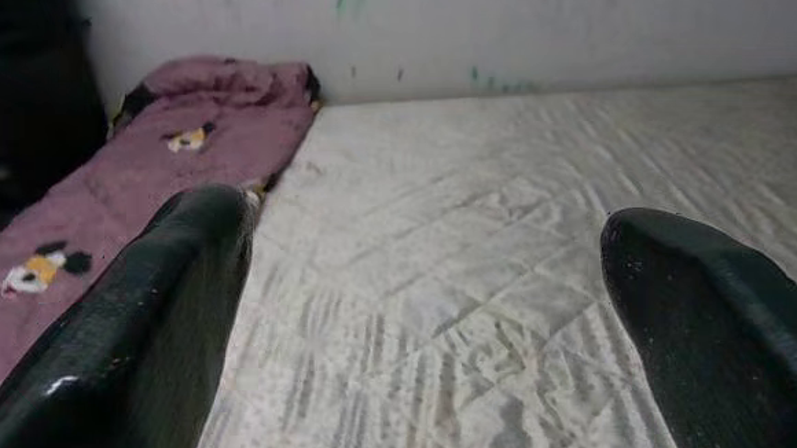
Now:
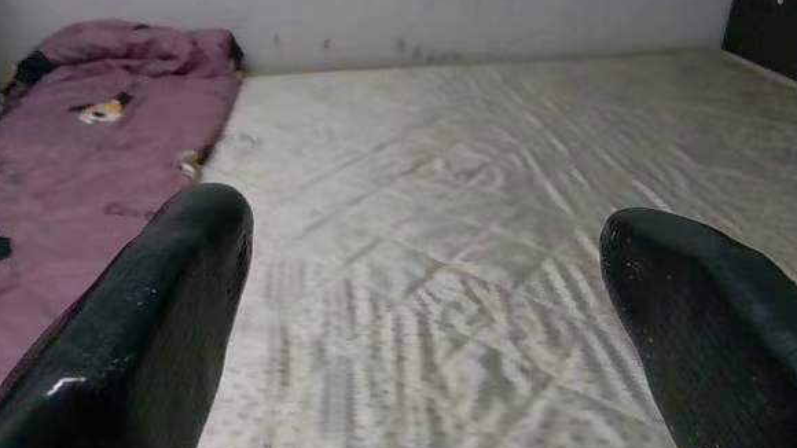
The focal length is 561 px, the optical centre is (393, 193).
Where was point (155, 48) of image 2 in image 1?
[240, 81]
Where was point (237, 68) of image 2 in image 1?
[313, 98]
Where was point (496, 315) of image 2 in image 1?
[526, 363]
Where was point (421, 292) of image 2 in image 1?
[452, 332]
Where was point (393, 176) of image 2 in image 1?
[446, 209]
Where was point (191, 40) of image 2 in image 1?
[271, 73]
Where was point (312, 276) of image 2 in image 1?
[348, 308]
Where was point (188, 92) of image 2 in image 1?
[266, 122]
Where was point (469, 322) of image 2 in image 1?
[496, 368]
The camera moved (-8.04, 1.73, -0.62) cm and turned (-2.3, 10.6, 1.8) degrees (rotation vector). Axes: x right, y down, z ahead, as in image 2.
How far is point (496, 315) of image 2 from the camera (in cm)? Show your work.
Match in image 1: (526, 363)
Lens distortion: small
With the camera's turn undone = (526, 363) rotated by (2.3, -10.6, -1.8) degrees = (424, 332)
Shift in x = 424 - 496 = -72 px
Pixels from centre = 424 - 393 = 31 px
Depth = (focal length * move right - pixels from centre * move ahead) / shift = (561 * (-8.04) - 31 * (-0.62)) / (-72) = (-4510.44 - (-19.22)) / (-72) = -4491.22 / (-72) = 62.4 cm
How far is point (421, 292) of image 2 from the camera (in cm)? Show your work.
Match in image 1: (452, 332)
Lens distortion: small
With the camera's turn undone = (452, 332) rotated by (2.3, -10.6, -1.8) degrees = (352, 308)
Shift in x = 352 - 421 = -69 px
Pixels from centre = 352 - 393 = -41 px
Depth = (focal length * move right - pixels from centre * move ahead) / shift = (561 * (-8.04) - (-41) * (-0.62)) / (-69) = (-4510.44 - 25.42) / (-69) = -4535.86 / (-69) = 65.7 cm
